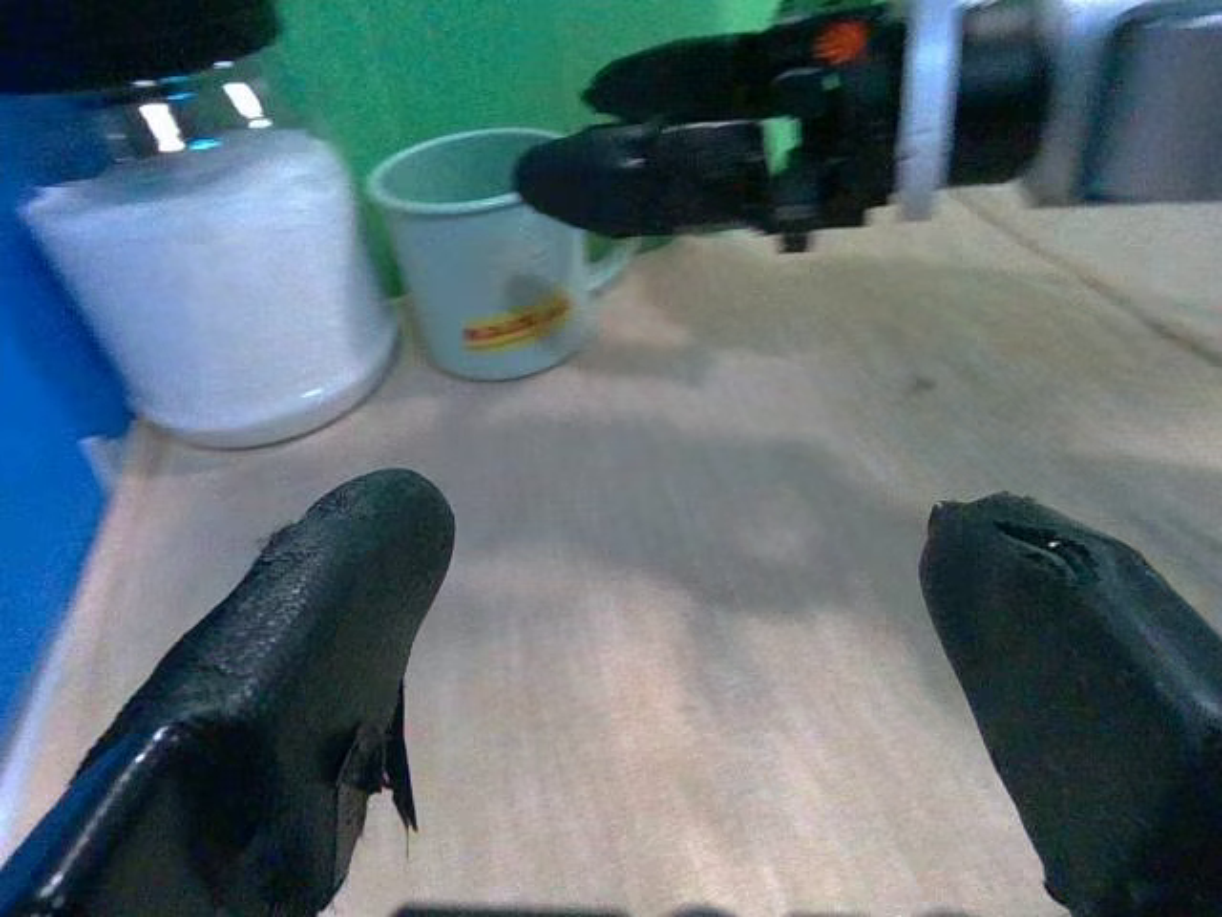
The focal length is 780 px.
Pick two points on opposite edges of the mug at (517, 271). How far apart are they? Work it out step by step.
Real size ≈ 10.5 cm
Edge pixels: (467, 132), (552, 365)
Apparent size = √((552 − 467)² + (365 − 132)²) = 248 px
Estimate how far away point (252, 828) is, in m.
0.061
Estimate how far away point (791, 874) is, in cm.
17.6
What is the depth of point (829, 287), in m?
0.366
